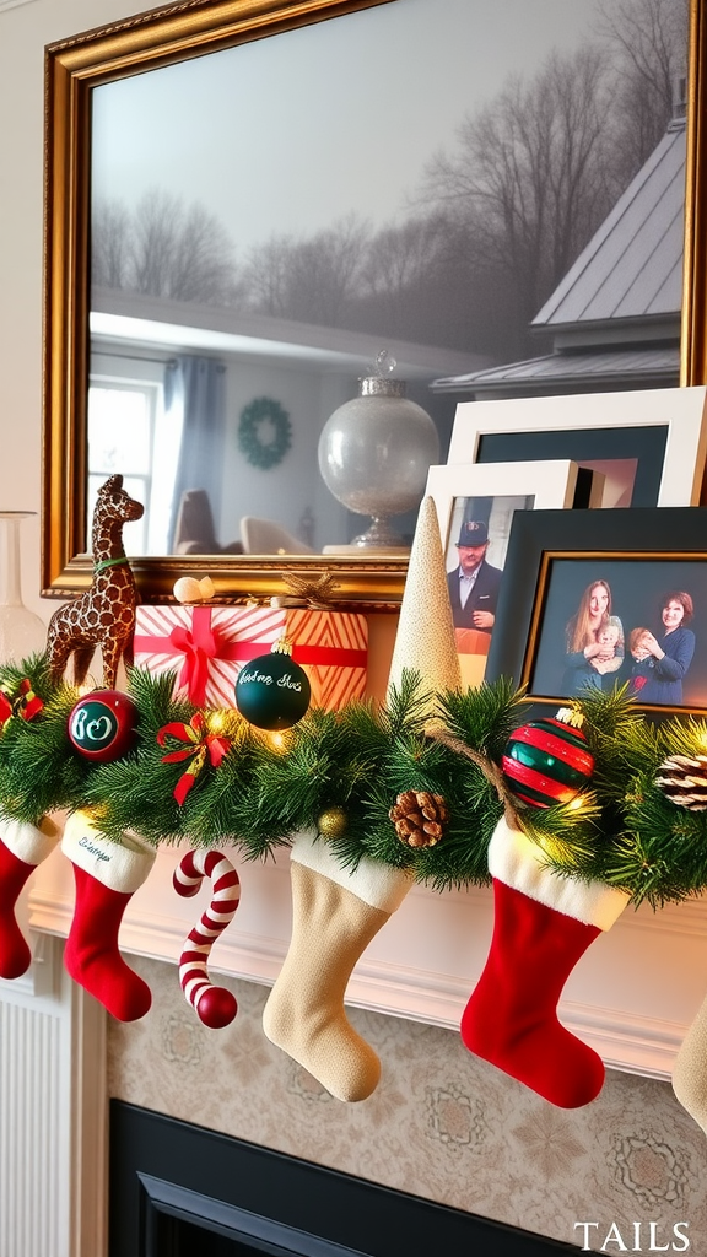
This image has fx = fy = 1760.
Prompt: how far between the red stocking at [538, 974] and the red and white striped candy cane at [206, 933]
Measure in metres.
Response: 0.476 m

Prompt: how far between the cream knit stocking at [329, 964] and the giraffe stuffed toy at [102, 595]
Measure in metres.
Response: 0.668 m

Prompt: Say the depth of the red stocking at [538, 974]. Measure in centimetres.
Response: 187.3 cm

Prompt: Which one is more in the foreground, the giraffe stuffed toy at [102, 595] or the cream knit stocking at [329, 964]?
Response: the cream knit stocking

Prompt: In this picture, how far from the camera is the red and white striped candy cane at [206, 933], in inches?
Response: 85.2 in

